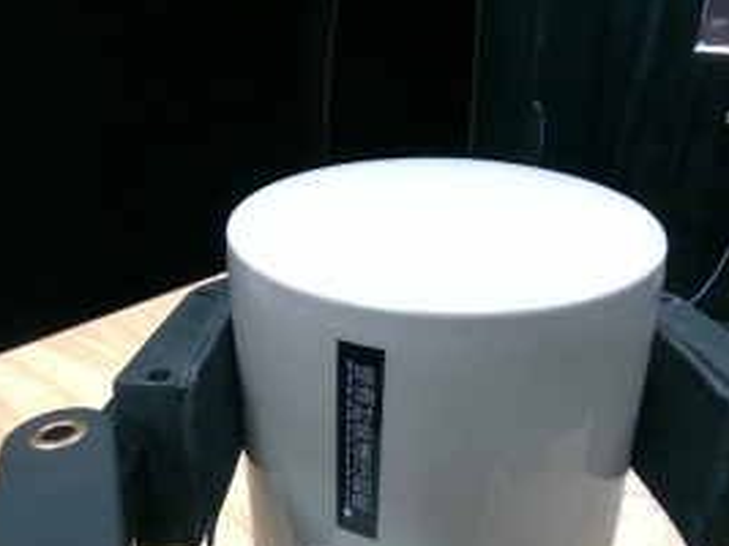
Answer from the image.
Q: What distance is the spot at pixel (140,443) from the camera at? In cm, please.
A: About 7cm from the camera.
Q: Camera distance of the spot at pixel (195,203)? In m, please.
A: It's roughly 1.43m from the lens.
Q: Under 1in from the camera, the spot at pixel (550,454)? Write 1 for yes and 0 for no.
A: 0
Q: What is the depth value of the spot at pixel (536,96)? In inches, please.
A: Estimated at 59in.
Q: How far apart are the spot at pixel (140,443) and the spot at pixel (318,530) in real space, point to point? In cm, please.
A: ~2cm
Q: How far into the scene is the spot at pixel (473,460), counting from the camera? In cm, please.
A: That's 6cm.
